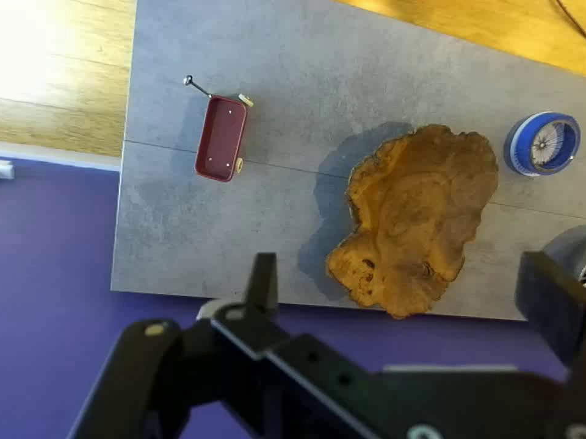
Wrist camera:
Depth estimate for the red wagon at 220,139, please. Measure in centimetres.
Approximately 57.1 centimetres.
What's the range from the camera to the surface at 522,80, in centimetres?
Depth: 65.0 centimetres.
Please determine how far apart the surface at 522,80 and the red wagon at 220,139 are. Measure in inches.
Close to 17.7 inches.
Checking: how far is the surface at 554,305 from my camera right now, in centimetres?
Around 13.2 centimetres.
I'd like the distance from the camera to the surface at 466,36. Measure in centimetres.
Estimated at 141.1 centimetres.
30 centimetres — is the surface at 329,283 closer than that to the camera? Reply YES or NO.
NO
